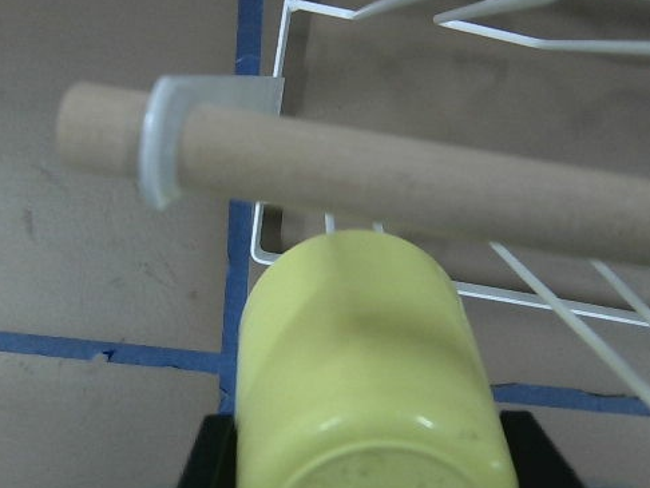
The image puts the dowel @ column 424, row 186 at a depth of 0.086 metres.
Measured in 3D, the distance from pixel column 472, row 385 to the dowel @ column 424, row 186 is 0.064 metres.
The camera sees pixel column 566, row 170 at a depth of 0.089 metres.
